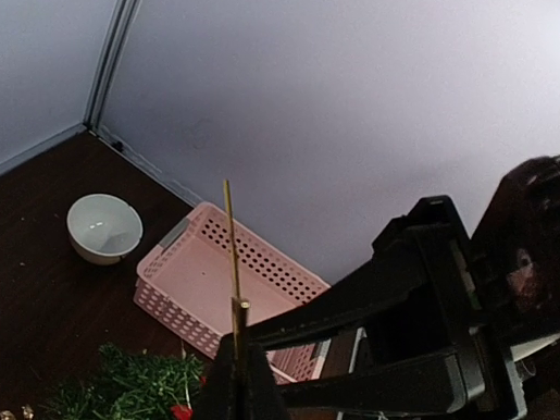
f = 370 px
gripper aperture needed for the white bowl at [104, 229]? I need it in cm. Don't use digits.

eleven centimetres

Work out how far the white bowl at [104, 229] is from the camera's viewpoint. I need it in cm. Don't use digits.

fifty-six centimetres

